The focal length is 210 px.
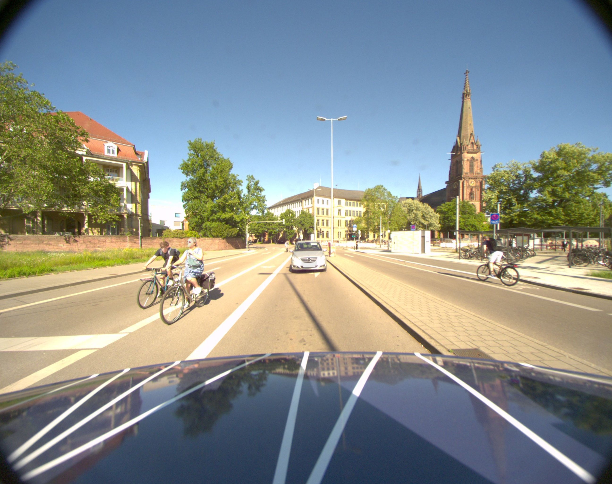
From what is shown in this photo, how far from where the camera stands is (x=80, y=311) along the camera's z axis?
5734 mm

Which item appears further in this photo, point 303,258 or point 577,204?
point 577,204

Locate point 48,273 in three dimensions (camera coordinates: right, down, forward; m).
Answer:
(-12.53, 1.41, 10.43)

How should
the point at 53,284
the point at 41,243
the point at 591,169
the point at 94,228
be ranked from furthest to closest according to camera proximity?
1. the point at 591,169
2. the point at 94,228
3. the point at 41,243
4. the point at 53,284

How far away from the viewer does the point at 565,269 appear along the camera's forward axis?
1339 centimetres

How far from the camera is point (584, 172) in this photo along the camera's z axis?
3978 centimetres

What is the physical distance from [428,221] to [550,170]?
30.0 metres

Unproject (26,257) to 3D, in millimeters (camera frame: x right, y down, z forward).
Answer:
(-17926, 859, 13708)

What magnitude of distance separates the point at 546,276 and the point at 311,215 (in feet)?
226

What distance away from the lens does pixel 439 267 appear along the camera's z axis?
1361cm

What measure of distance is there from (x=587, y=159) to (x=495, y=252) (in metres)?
57.1

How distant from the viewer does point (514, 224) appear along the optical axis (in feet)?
169

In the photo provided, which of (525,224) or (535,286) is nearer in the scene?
(535,286)

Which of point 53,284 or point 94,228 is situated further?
point 94,228

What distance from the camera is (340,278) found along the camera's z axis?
929cm

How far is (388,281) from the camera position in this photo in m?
8.11

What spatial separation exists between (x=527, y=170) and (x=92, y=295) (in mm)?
73217

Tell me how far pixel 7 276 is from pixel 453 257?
2982cm

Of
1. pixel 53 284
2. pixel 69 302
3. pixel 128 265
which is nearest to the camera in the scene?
pixel 69 302

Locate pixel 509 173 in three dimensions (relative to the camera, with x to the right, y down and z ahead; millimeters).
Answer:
(48895, -17114, 52042)

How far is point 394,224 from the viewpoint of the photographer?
69115 mm

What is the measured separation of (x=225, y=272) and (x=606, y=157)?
63208mm

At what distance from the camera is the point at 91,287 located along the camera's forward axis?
29.2 feet
